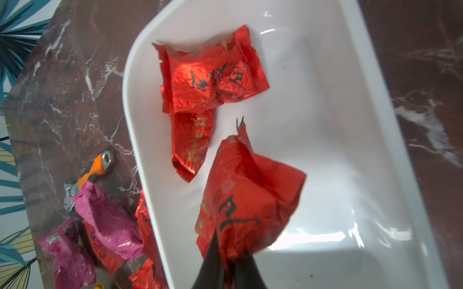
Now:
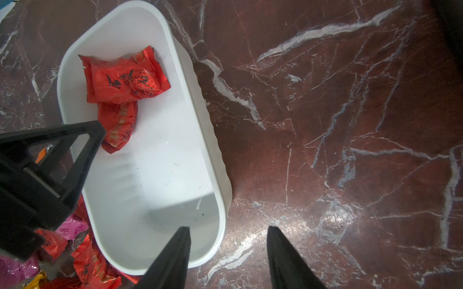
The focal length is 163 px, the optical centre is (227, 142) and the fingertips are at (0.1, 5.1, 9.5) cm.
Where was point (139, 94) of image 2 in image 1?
[222, 97]
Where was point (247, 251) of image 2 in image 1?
out of view
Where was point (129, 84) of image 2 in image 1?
[215, 84]
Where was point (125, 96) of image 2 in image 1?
[210, 103]
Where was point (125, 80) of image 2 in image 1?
[214, 79]
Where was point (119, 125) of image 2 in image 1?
[196, 141]
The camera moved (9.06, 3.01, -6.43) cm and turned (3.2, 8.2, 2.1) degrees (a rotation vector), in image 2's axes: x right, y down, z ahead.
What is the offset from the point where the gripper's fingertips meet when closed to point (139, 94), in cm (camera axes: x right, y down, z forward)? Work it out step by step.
Same point in image 1: (222, 97)
Lens distortion: small
With the camera's turn undone = (222, 97) rotated by (-3.2, -8.2, -2.1) degrees = (197, 107)
Shift in x = 197 - 139 = 58 px
Pixels from centre = 197 - 227 = -30 px
Depth = (focal length × move right - pixels from centre × move ahead) / shift = (163 × 9.06 - (-30) × (-6.43)) / 58 = (1476.78 - 192.9) / 58 = 1283.88 / 58 = 22.1 cm
Right of the camera ≈ -11.9 cm
Down from the camera ≈ -6.1 cm
From the fingertips = (right, down, depth) - fingertips = (-11.9, -6.1, 22.1) - (0.1, 5.1, 9.5) = (-12.0, -11.2, 12.6) cm
Between the fingers? no
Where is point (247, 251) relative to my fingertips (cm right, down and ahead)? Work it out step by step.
Same point in image 1: out of view, so can't triangulate
Estimated depth ≈ 20.0 cm
Right of the camera ≈ 2.5 cm
Down from the camera ≈ 12.5 cm
From the fingertips = (right, down, depth) - fingertips = (2.5, 12.5, 20.0) - (0.1, 5.1, 9.5) = (2.4, 7.4, 10.5) cm
Between the fingers? no
